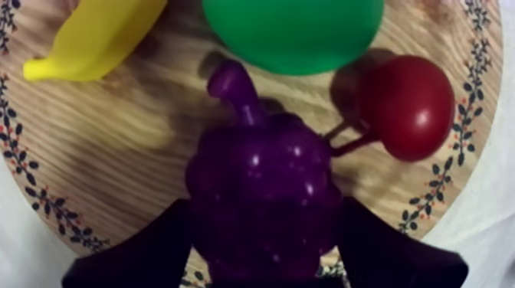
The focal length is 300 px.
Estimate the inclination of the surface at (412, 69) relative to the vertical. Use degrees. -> 41
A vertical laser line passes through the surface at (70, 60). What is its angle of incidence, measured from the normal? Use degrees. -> 17
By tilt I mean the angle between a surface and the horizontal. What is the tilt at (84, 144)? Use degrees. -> 7
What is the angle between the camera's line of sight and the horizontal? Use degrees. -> 70
